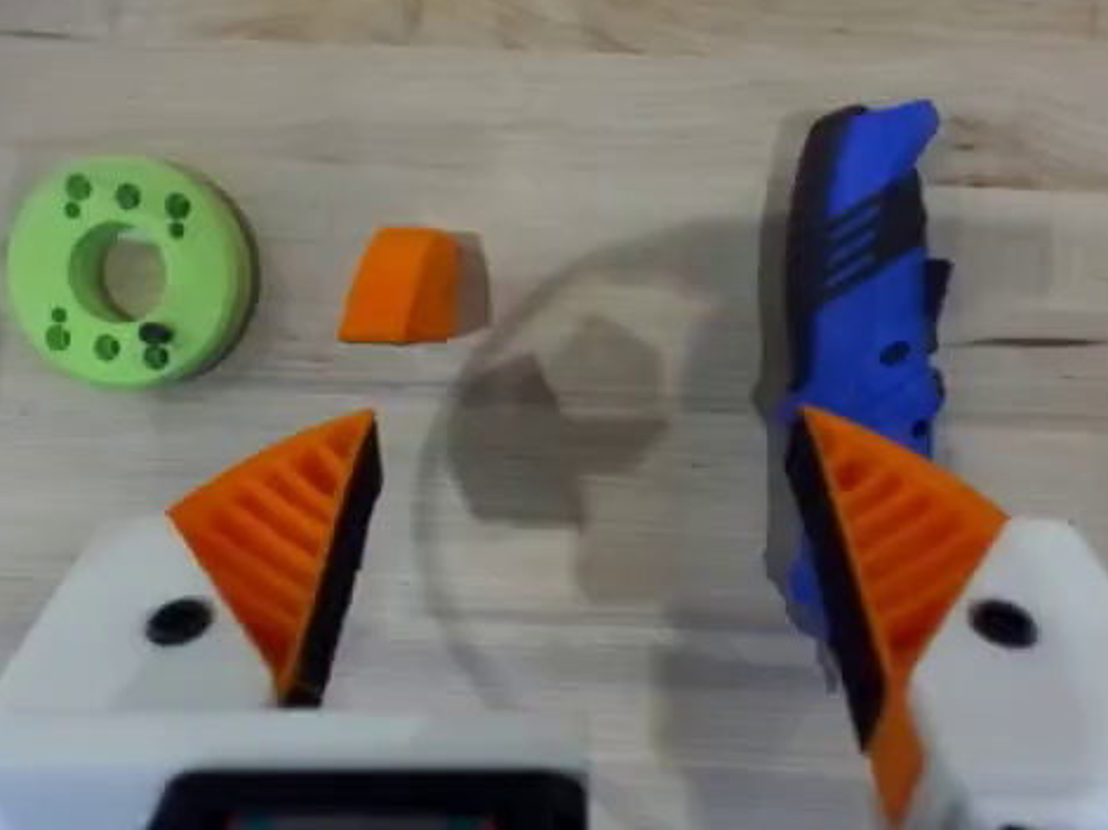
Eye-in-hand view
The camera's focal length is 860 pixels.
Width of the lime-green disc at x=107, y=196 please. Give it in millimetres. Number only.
91
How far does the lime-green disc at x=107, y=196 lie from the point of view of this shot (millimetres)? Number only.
320
